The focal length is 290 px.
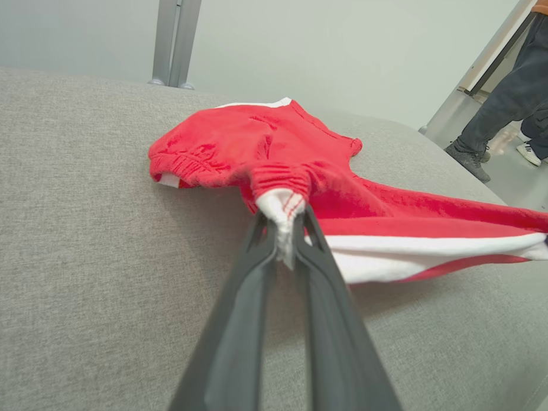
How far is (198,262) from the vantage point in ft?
0.67

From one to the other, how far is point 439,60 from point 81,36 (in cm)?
102.6

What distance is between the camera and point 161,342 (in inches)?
6.50

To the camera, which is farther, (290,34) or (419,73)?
(419,73)

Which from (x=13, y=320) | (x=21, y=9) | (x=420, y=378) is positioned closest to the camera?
(x=13, y=320)

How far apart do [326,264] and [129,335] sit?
0.459 ft

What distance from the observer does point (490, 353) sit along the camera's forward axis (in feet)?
0.86

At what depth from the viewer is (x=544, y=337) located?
303 millimetres

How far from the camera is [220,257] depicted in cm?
21.2

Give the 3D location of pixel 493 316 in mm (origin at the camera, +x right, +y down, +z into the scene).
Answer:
(228, 115, 293)

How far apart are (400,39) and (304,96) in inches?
12.93

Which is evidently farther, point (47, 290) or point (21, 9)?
point (21, 9)

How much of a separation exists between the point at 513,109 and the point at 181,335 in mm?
1864

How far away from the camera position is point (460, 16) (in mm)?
828

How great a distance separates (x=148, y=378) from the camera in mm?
153

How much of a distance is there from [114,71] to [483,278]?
737 millimetres

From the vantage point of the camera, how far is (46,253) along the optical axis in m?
0.17

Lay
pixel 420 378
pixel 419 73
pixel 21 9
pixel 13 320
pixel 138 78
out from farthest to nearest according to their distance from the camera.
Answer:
1. pixel 419 73
2. pixel 138 78
3. pixel 21 9
4. pixel 420 378
5. pixel 13 320

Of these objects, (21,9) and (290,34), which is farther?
(290,34)

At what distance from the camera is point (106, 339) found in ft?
0.51

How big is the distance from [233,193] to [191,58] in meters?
0.52

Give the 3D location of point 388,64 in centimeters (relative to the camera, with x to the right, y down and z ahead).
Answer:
(36.0, -44.1, 86.3)

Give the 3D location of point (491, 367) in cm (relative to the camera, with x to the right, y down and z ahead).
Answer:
(19.5, 14.5, 25.2)
